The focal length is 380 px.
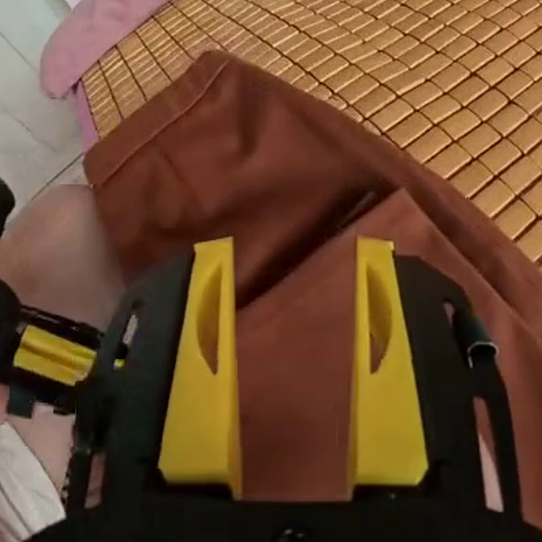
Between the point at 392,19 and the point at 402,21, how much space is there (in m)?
0.011

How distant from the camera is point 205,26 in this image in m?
0.463

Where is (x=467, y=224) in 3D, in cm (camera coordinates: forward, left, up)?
(21.4, -12.0, 2.7)

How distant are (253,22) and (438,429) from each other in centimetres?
50.2

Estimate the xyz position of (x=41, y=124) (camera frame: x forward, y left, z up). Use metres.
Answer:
(1.073, 0.756, 0.458)

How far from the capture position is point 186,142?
29.0 cm

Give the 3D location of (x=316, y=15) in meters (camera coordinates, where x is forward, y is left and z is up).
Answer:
(0.394, -0.050, 0.304)

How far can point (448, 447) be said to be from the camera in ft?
0.203

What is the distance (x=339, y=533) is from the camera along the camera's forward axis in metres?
0.047

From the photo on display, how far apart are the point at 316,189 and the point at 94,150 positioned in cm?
19.9

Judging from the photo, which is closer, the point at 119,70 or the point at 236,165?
the point at 236,165

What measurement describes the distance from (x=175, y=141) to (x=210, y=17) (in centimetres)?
30.9

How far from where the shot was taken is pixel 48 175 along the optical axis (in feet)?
3.997

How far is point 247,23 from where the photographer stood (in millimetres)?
428

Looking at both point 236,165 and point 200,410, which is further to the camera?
point 236,165

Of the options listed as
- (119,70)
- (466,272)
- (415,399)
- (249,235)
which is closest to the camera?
(415,399)

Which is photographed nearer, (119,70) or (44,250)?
(44,250)

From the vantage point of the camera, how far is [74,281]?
1.179 ft

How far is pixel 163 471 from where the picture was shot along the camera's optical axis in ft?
0.205

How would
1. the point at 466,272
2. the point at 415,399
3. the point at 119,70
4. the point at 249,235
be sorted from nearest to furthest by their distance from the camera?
the point at 415,399
the point at 466,272
the point at 249,235
the point at 119,70

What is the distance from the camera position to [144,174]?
29.9cm

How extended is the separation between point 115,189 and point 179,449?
287mm

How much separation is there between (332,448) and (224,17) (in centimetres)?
52.5
